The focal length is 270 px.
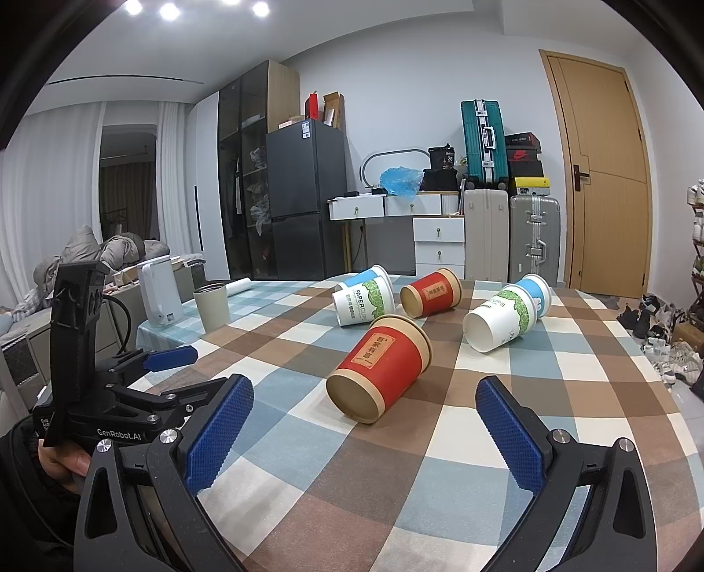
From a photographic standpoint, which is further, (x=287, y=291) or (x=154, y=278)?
(x=287, y=291)

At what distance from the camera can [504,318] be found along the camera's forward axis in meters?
0.307

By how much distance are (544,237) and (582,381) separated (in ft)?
5.658

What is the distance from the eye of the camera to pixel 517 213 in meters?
1.566

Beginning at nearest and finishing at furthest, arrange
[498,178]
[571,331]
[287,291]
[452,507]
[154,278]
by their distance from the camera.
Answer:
1. [452,507]
2. [571,331]
3. [154,278]
4. [287,291]
5. [498,178]

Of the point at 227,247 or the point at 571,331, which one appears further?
the point at 227,247

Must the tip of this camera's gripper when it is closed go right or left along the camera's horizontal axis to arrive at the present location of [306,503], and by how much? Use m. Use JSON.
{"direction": "left", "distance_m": 0.042}

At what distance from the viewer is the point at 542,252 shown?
5.157ft

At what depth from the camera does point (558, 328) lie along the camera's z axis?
36.2 centimetres

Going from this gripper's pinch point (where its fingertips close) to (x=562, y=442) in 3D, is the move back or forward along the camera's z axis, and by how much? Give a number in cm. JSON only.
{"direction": "back", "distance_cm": 7.0}

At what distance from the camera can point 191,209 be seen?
281.5 cm

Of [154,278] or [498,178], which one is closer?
[154,278]

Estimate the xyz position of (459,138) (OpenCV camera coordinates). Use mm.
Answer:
(861, -1505, 2015)

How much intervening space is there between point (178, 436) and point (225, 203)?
117.73 inches

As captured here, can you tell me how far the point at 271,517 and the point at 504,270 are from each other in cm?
197.3

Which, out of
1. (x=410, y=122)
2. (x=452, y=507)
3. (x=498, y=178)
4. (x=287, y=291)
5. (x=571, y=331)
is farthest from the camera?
(x=410, y=122)

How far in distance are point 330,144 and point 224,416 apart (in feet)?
9.071

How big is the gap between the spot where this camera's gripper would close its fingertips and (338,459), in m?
0.110

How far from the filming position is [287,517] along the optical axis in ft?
0.446

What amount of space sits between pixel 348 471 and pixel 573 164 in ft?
8.478

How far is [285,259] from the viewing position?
2.511 meters

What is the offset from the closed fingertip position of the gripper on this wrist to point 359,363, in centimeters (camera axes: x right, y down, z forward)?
(-0.5, 1.4, 9.6)

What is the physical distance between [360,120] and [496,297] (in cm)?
286.0

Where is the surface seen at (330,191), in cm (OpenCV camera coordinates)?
(-32.5, -107.5, 239.7)

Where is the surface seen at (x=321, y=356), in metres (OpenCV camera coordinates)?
(-0.058, 0.070, 0.357)

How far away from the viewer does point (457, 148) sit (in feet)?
6.744

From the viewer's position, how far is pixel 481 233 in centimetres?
173.2
